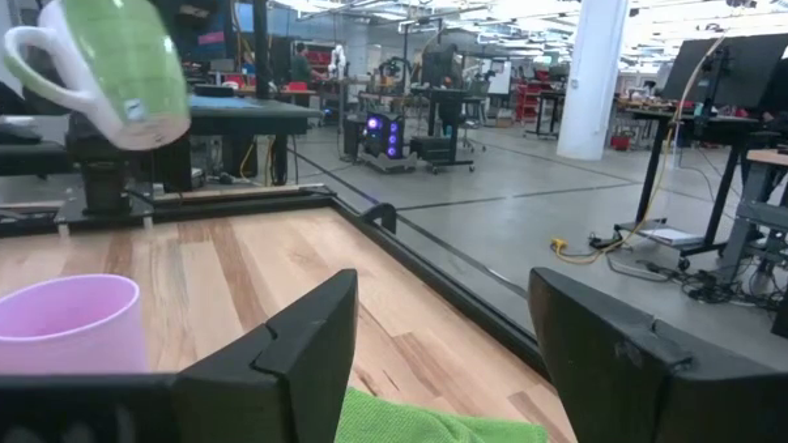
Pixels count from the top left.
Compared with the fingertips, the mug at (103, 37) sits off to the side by 0.23 m to the left.
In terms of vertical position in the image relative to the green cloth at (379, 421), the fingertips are further up.
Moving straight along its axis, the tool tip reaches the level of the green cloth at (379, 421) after 0.10 m.
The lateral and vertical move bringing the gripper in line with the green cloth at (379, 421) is 0.02 m to the left and 0.15 m down.
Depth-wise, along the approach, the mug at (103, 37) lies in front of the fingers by 0.24 m.
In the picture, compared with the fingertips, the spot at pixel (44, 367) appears lower.
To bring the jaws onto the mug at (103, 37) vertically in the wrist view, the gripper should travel 0.07 m up.
